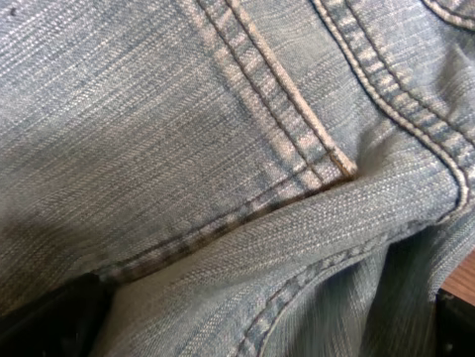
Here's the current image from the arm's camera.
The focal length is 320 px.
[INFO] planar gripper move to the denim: right: 0.4cm and up: 4.8cm
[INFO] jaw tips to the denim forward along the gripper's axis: 2.9cm
